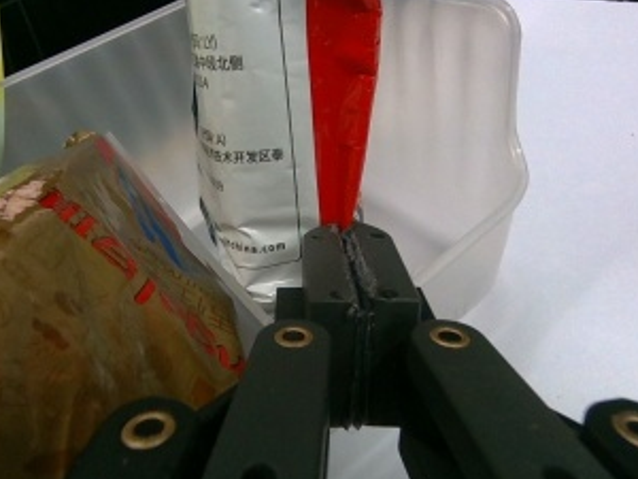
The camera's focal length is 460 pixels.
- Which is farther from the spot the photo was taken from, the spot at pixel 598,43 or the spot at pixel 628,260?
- The farther one is the spot at pixel 598,43.
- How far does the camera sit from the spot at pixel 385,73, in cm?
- Looks like 17.4 centimeters.
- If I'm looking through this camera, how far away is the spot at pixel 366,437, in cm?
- Maybe 14.3 centimeters.
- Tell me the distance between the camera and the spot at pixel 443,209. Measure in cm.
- Its depth is about 18.5 centimeters.
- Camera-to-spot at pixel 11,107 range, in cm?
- 15.7 centimeters, roughly.
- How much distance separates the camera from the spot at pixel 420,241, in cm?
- Roughly 19.2 centimeters.
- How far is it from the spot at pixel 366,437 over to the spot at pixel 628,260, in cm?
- Looks like 11.2 centimeters.
